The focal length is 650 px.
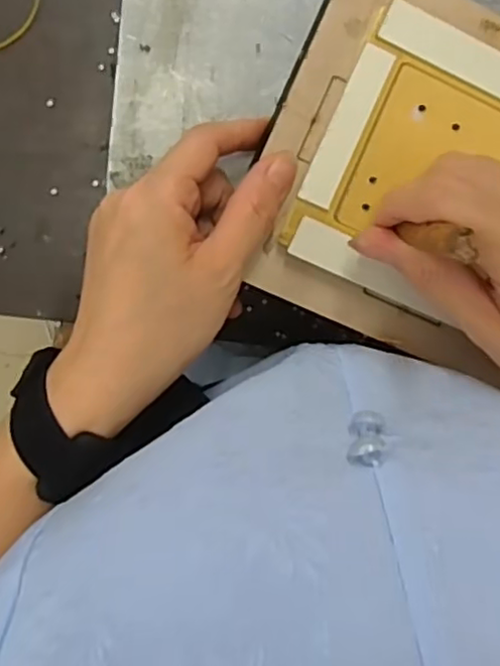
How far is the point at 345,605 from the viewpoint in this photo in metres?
0.200

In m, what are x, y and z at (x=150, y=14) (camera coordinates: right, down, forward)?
(-0.048, -0.155, 0.294)

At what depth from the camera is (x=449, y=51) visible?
0.907ft

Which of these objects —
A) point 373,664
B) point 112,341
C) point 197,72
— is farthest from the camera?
point 197,72

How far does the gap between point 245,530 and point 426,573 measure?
0.053 metres

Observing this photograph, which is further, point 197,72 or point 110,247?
point 197,72

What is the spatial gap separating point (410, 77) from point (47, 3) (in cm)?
19.1

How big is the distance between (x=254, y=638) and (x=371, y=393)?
10.6 centimetres

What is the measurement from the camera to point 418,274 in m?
0.262

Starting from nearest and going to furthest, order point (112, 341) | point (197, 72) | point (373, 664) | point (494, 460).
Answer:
1. point (373, 664)
2. point (494, 460)
3. point (112, 341)
4. point (197, 72)

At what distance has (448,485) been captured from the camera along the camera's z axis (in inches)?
8.91

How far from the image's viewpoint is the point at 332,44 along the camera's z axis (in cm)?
27.9

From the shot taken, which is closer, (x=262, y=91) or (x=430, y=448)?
(x=430, y=448)

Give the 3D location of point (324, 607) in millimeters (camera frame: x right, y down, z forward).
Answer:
(20, 74, 200)

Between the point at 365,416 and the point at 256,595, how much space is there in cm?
7.6

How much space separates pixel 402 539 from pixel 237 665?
5.9 cm

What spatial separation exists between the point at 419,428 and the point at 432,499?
0.112 feet

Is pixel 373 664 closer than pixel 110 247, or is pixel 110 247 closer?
pixel 373 664

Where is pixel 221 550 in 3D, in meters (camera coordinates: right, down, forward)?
(-0.009, 0.062, 0.209)

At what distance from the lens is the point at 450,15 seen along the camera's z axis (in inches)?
11.08

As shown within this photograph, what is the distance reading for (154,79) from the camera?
0.984 feet

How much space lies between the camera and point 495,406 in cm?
26.3

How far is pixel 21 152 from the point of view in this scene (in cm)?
33.0
